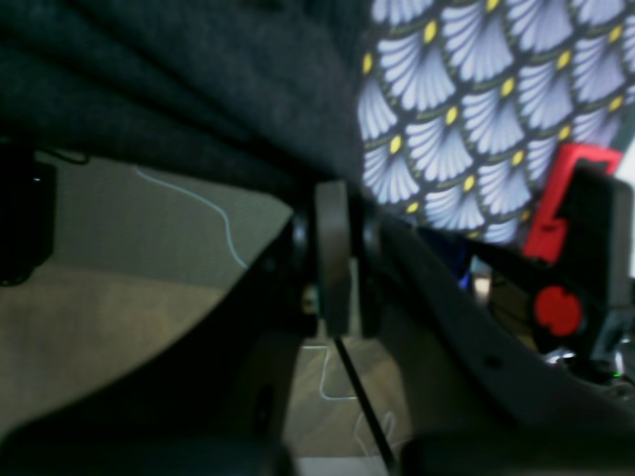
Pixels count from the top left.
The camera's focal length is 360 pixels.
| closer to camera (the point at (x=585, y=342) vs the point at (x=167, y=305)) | point at (x=585, y=342) |
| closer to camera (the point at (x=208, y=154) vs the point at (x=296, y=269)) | point at (x=296, y=269) |
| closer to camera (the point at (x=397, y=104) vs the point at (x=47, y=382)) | point at (x=397, y=104) |
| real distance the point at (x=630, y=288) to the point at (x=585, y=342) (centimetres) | 2.9 |
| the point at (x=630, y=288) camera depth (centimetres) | 14.0 |
